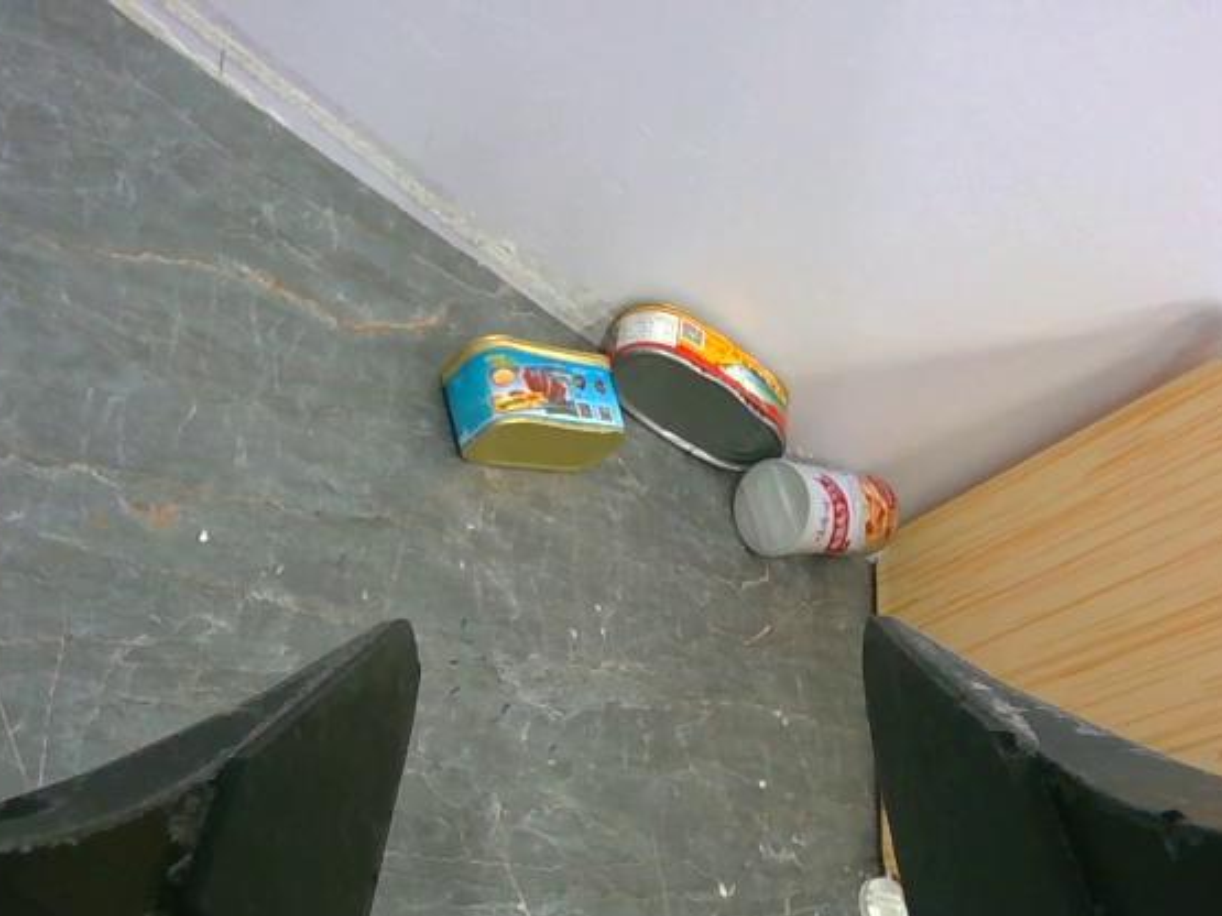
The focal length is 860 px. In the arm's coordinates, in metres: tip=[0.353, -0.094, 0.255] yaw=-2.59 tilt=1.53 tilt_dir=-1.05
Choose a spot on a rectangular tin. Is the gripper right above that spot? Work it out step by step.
Rectangular tin: at (531, 406)
Going straight down, the gripper lands at: (192, 904)
Offset right in the picture ≈ 0.079 m
Offset up in the picture ≈ 0.247 m
Picture right, in the arm's axes = (cos(yaw), sin(yaw)) = (cos(-2.59), sin(-2.59)) = (-0.852, -0.524)
Picture up, in the arm's axes = (-sin(yaw), cos(yaw)) = (0.524, -0.852)
Move = offset right × picture right + offset up × picture up = 0.079 × (-0.852, -0.524) + 0.247 × (0.524, -0.852) = (0.062, -0.252) m
Target = tip + move = (0.353, -0.094) + (0.062, -0.252) = (0.415, -0.346) m
Distance to move = √(0.062² + (-0.252)²) = 0.260 m
Lined up (within 0.02 m)? 0.260 ≥ 0.02, so no
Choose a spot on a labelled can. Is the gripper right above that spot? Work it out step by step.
Labelled can: at (795, 507)
Going straight down, the gripper lands at: (192, 904)
Offset right in the picture ≈ 0.285 m
Offset up in the picture ≈ 0.282 m
Picture right, in the arm's axes = (cos(yaw), sin(yaw)) = (cos(-2.59), sin(-2.59)) = (-0.852, -0.524)
Picture up, in the arm's axes = (-sin(yaw), cos(yaw)) = (0.524, -0.852)
Move = offset right × picture right + offset up × picture up = 0.285 × (-0.852, -0.524) + 0.282 × (0.524, -0.852) = (-0.095, -0.390) m
Target = tip + move = (0.353, -0.094) + (-0.095, -0.390) = (0.258, -0.484) m
Distance to move = √((-0.095)² + (-0.390)²) = 0.401 m
Lined up (within 0.02 m)? 0.401 ≥ 0.02, so no
